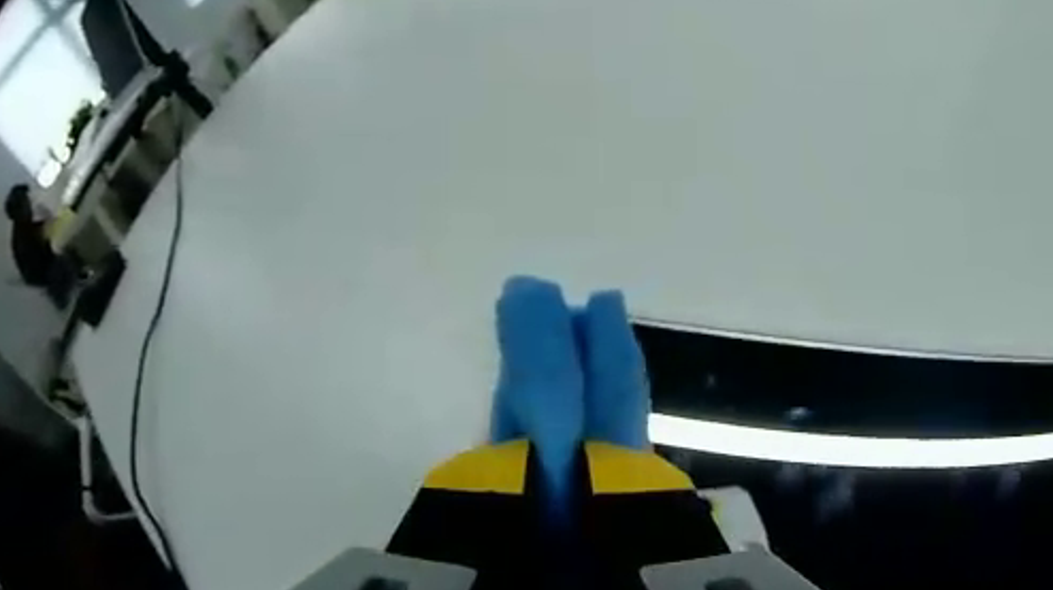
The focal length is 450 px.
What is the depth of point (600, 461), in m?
0.091
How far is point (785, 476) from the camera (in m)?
0.102
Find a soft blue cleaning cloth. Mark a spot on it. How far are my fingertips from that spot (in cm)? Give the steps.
Where the fingertips would meet: pixel (571, 426), depth ≈ 12.8 cm
Soft blue cleaning cloth: pixel (574, 371), depth ≈ 11.1 cm
Ahead = object depth − fingertip depth = 11.1 − 12.8 = -1.7 cm
Right of the fingertips ≈ -0.1 cm
Down from the fingertips ≈ -2.3 cm
Total distance = √(ahead² + right² + down²) = √((-1.7)² + (-0.1)² + (-2.3)²) = 2.9 cm
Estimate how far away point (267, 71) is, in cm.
52.3
